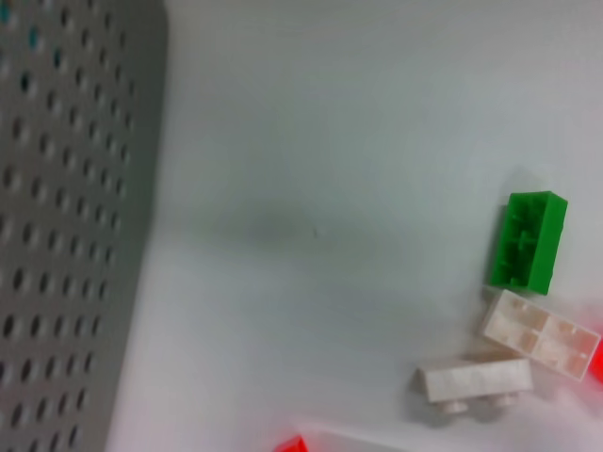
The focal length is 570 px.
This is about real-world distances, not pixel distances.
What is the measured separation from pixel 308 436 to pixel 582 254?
10.8cm

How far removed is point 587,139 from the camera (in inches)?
7.64

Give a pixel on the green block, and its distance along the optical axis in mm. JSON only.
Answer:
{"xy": [528, 241], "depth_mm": 182}

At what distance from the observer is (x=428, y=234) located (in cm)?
19.5

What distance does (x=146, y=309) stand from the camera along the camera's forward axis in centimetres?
20.1

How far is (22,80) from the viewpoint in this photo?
0.12m

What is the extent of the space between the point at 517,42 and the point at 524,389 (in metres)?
0.12

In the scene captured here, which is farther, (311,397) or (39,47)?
(311,397)

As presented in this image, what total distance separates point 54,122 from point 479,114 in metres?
0.14

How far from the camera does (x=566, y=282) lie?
189 mm

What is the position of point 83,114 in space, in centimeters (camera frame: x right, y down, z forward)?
(-5.4, -2.9, 14.6)

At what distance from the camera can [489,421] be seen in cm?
18.6

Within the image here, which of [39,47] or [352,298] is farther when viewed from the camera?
[352,298]

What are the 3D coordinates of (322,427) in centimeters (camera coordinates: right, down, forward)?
(0.9, 6.6, 19.1)

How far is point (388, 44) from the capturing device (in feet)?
0.68

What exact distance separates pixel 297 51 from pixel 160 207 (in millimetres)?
75

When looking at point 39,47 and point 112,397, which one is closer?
point 39,47

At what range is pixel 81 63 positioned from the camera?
0.14m
